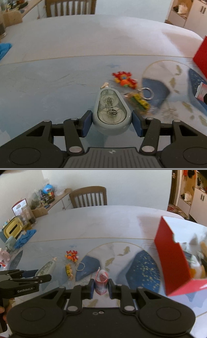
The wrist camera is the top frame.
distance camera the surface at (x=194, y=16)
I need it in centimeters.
165
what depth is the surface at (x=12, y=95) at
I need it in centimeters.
21
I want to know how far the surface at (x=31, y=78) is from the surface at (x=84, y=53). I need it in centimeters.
15
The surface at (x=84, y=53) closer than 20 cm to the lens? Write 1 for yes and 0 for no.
0
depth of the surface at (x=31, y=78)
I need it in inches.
10
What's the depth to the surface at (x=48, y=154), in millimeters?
54
